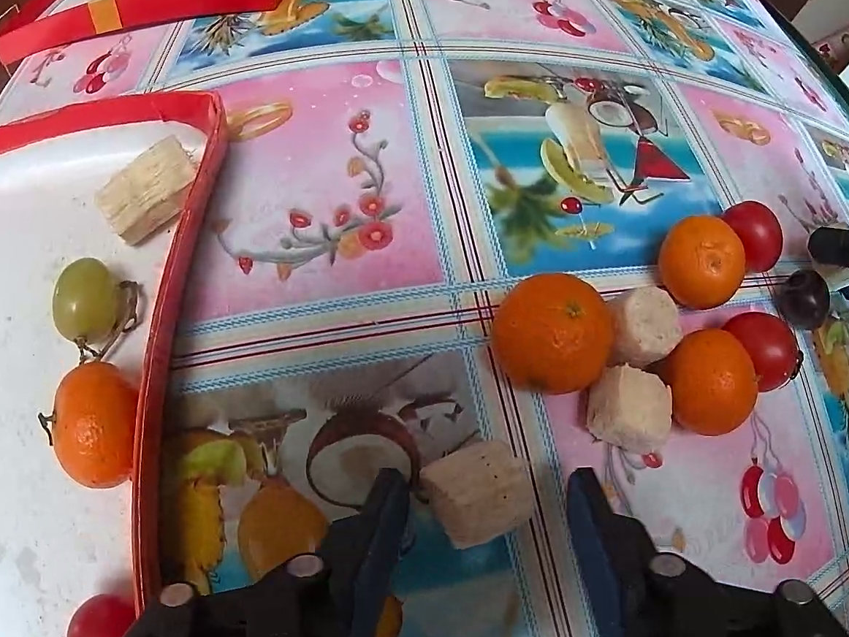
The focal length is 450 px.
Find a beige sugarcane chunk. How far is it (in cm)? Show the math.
Location: (477, 489)
Edge pixels: (461, 448), (501, 535)
Size in pixels = √((501 − 461)² + (535 − 448)²) = 96 px
Physical size ≈ 2.5 cm
Depth = focal length × physical size ÷ size in pixels = 450 × 2.5 ÷ 96 = 11.7 cm
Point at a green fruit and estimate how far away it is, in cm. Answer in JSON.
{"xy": [99, 304], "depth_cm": 10.1}
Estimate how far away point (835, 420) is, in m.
0.17
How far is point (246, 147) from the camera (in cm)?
15.1
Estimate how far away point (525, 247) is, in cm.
16.1
